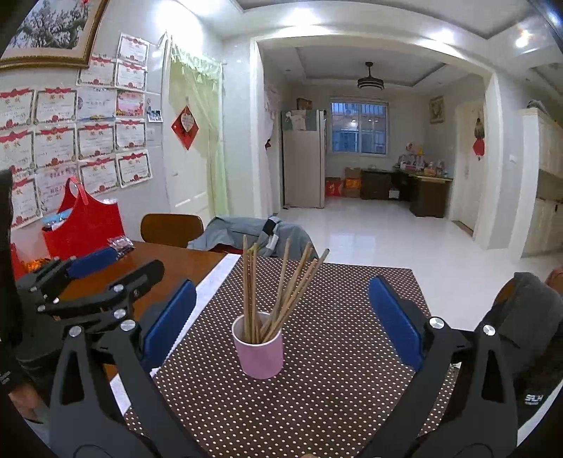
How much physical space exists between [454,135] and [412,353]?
399.6cm

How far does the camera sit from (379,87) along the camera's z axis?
2.756 m

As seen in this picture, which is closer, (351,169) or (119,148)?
(119,148)

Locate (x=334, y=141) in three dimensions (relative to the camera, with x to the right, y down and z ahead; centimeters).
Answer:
(111.1, -163.3, 436.9)

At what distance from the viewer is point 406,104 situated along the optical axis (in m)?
3.667

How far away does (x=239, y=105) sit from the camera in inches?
83.61

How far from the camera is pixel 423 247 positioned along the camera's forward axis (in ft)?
7.161

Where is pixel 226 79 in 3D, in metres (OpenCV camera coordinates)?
(-0.628, -1.564, 2.035)

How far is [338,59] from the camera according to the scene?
2.774 metres

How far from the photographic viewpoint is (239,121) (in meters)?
2.183

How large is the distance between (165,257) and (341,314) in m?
0.663

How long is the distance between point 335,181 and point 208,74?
3431 millimetres

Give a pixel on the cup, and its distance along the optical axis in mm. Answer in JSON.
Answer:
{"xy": [259, 349], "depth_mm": 288}

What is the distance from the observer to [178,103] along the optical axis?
5.073 ft

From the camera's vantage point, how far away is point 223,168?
231.4 cm

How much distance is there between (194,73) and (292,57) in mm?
1956

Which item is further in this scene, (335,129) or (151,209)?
(335,129)

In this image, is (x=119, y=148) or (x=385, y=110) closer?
(x=119, y=148)
